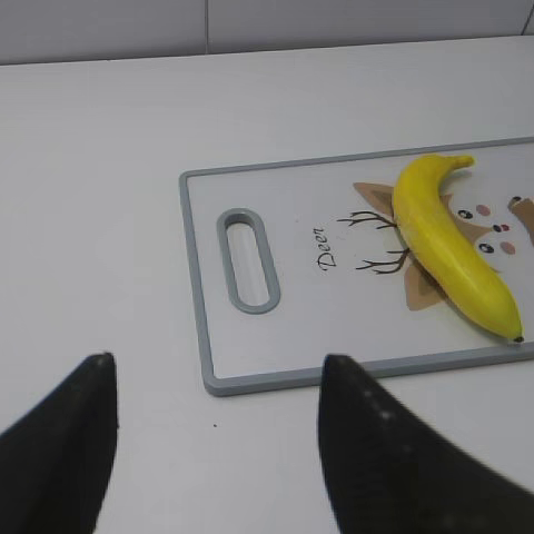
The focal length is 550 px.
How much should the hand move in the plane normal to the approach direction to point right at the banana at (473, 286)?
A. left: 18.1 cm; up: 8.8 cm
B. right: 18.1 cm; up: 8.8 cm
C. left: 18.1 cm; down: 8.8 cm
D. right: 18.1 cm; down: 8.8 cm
D.

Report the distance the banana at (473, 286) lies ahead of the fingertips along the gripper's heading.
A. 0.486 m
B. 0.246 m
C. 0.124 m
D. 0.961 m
B.

